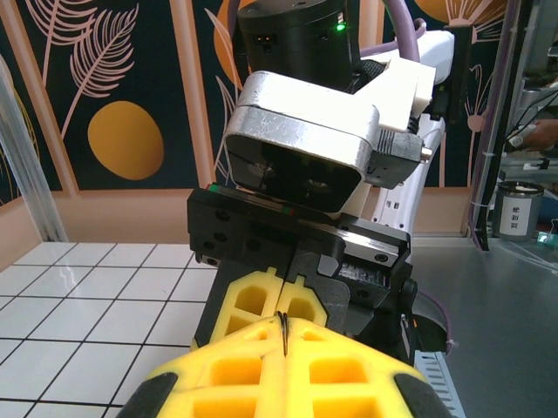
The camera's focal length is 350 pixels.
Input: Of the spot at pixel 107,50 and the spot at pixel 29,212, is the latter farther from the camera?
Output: Yes.
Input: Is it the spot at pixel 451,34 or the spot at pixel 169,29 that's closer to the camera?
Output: The spot at pixel 451,34.
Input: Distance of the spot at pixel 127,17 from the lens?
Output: 65.9 cm.
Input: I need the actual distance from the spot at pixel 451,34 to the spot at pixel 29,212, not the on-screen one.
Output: 94.6 cm.
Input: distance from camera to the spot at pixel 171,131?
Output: 75.3 cm.
